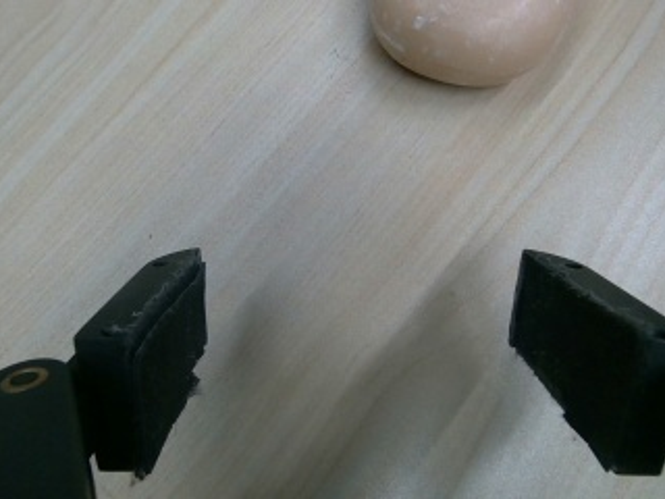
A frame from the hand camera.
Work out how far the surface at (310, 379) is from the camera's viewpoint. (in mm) 119 millimeters
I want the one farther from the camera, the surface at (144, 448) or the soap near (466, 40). the soap near (466, 40)
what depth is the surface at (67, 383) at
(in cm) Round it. 6 centimeters
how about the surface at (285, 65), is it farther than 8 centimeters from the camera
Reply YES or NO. YES
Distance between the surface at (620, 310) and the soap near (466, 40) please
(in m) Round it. 0.07 meters
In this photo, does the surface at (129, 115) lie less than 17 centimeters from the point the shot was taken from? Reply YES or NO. YES
